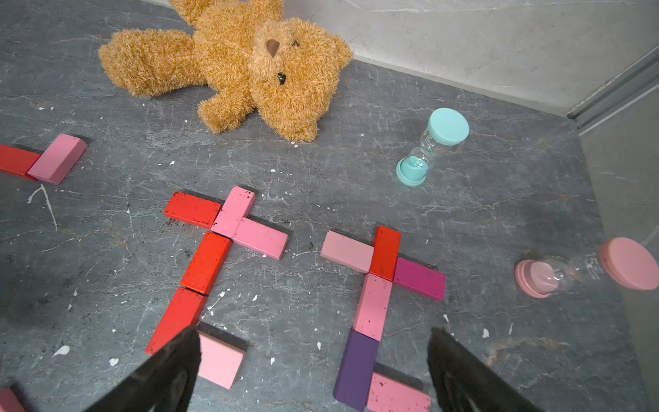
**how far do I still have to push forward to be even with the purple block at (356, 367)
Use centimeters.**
Something like 7.8 centimeters.

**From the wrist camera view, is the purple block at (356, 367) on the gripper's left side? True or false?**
False

